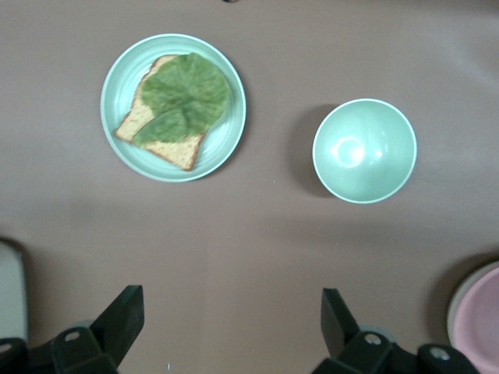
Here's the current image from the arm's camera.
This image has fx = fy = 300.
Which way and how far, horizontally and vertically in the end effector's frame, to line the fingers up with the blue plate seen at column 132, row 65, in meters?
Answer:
Shift 0.156 m left and 0.213 m up.
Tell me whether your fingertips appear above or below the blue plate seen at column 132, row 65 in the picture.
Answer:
The fingertips appear below the blue plate seen at column 132, row 65 in the picture.
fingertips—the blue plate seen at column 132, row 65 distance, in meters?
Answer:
The gap is 0.380 m.
